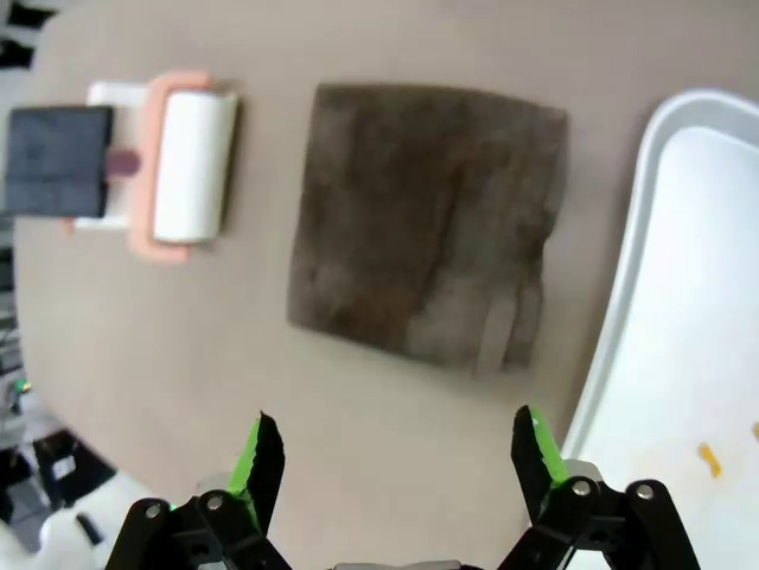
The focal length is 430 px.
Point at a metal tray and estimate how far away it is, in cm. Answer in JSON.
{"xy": [673, 379], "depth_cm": 21.7}
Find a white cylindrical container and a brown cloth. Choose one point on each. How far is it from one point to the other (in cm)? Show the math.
White cylindrical container: pixel (198, 121), depth ≈ 27.1 cm
Brown cloth: pixel (433, 184), depth ≈ 25.2 cm
Difference in the image plane ≈ 16.9 cm
Depth difference = 27.1 − 25.2 = 1.9 cm
Distance = √(difference in the image plane² + depth difference²) = √(16.9² + 1.9²) = 17.0 cm
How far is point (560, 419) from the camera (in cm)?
25.0
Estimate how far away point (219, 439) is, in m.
0.366
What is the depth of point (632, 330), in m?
0.223
